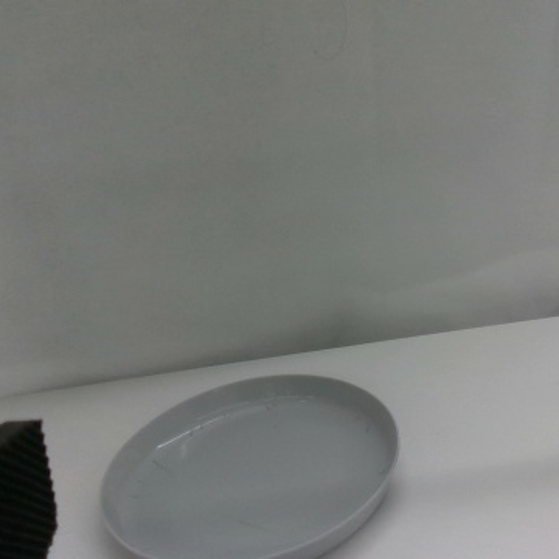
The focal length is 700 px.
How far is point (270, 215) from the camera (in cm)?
57.9
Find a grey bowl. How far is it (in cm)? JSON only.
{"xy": [256, 468], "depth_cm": 45.3}
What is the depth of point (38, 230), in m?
0.563
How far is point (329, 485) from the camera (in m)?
0.429
